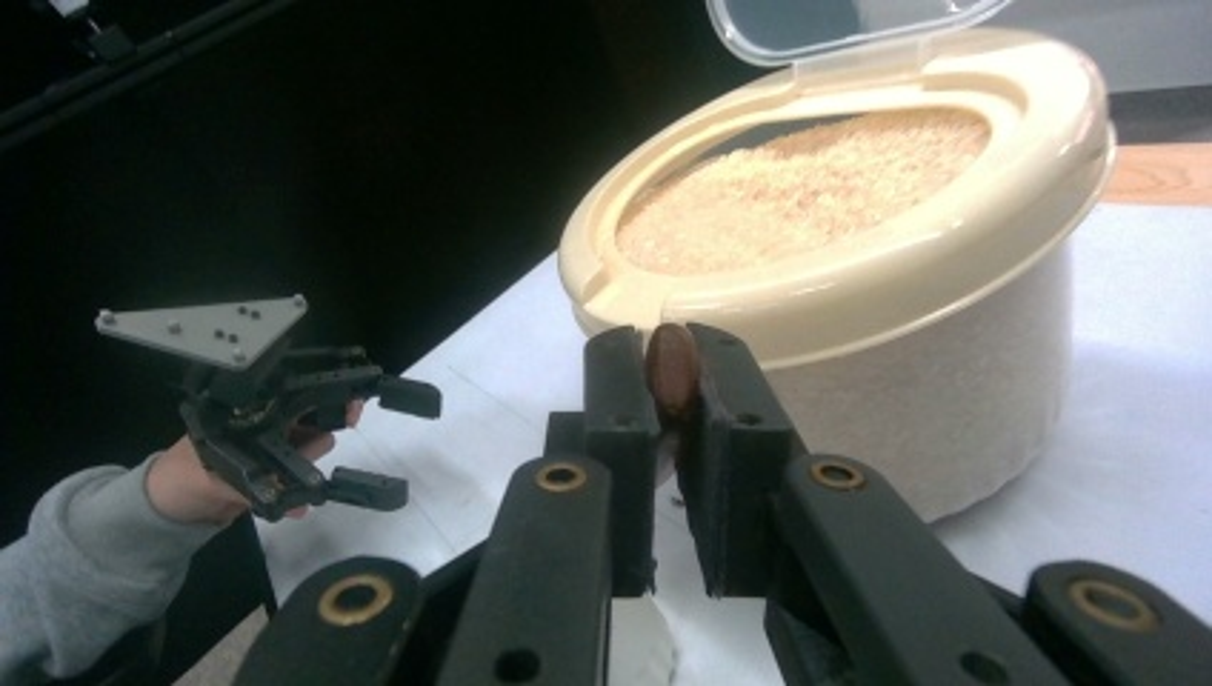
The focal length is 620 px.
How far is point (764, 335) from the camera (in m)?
0.179
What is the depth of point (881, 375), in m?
0.194
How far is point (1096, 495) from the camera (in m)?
0.240
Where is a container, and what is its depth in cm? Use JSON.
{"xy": [898, 321], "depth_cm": 17.0}
